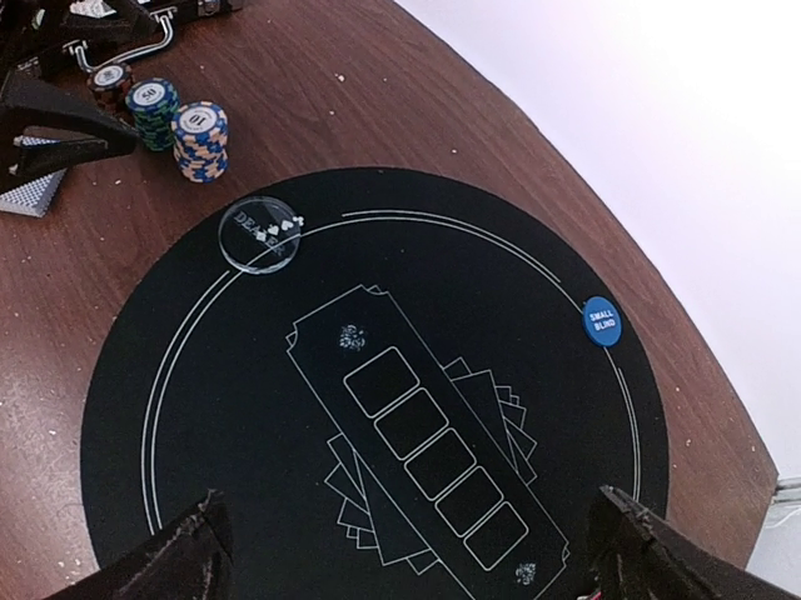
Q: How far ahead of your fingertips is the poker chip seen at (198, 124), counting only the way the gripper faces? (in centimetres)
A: Estimated 22 centimetres.
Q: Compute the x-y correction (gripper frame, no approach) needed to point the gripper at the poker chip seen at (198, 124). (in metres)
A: The gripper should go 0.15 metres left and 0.10 metres up.
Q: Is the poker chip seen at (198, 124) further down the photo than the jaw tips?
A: No.
